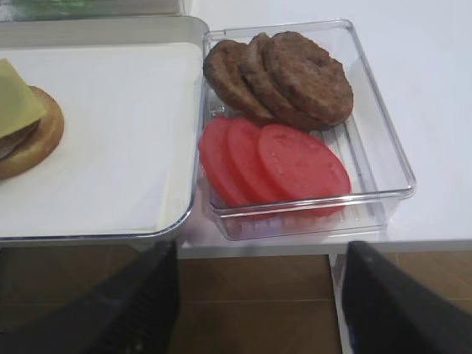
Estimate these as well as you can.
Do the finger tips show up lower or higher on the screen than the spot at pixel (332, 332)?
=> The finger tips are higher in the shot.
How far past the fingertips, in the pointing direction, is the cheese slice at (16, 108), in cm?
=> Estimated 21.8 centimetres.
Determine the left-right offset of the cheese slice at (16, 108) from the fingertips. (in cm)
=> Roughly 18.9 centimetres left for the cheese slice at (16, 108).
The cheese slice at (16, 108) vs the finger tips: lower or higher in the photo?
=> In the photo, the cheese slice at (16, 108) appears higher than the finger tips.
